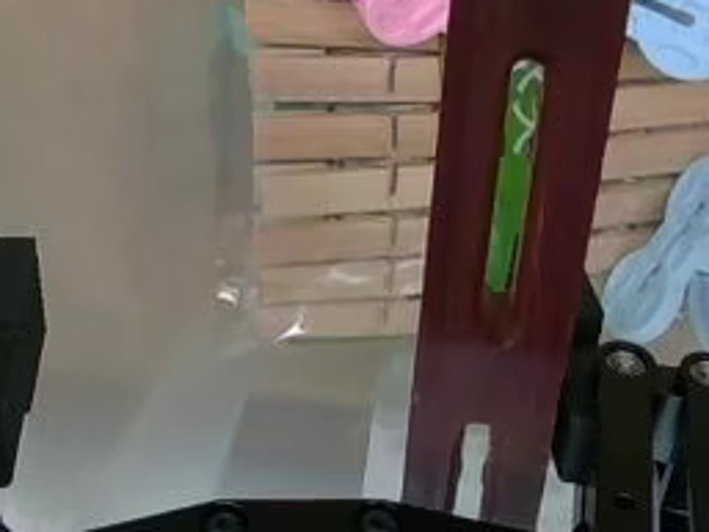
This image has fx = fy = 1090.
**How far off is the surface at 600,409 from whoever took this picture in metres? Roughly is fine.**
approximately 0.16 meters

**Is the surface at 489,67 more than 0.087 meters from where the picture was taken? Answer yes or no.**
yes

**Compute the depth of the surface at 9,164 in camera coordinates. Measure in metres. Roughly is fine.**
approximately 0.35 meters

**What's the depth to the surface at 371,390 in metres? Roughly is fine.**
approximately 0.37 meters

